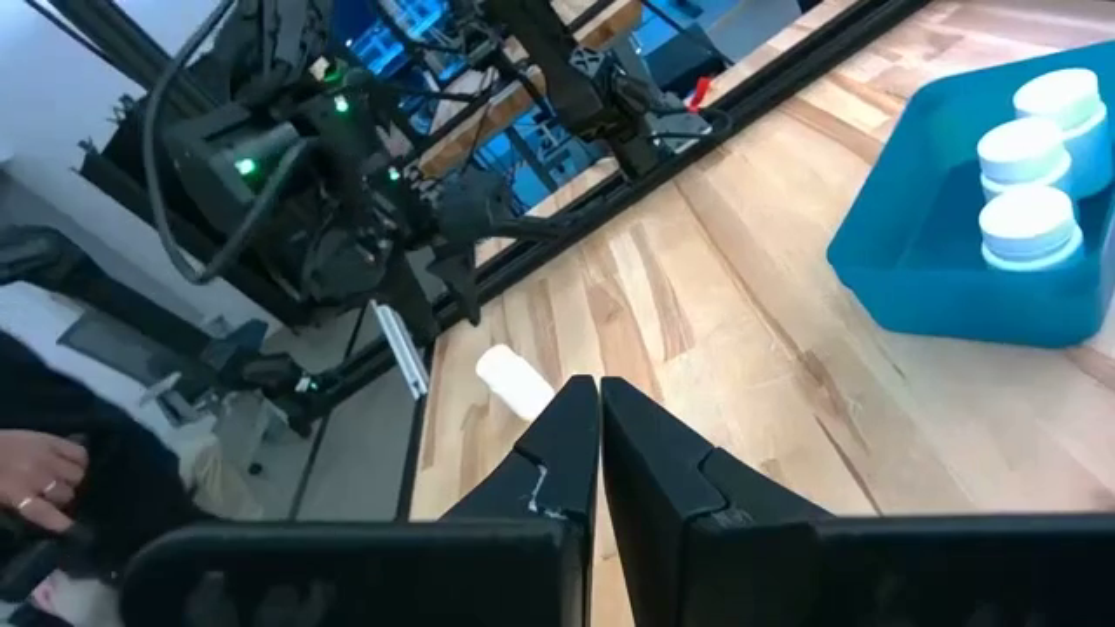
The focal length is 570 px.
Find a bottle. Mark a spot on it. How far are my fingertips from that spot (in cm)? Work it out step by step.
Where the fingertips would meet: at (609, 406), depth: about 10.9 cm
Bottle: at (1028, 218), depth: about 27.3 cm
Forward = object depth - fingertip depth = 27.3 - 10.9 = 16.4 cm
Right of the fingertips: about 22.1 cm
Down from the fingertips: about -6.3 cm
Straight-line distance = sqrt(forward^2 + right^2 + down^2) = sqrt(16.4^2 + 22.1^2 + (-6.3)^2) = 28.2 cm
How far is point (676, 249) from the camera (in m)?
0.57
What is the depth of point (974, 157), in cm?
41.3
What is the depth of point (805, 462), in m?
0.34
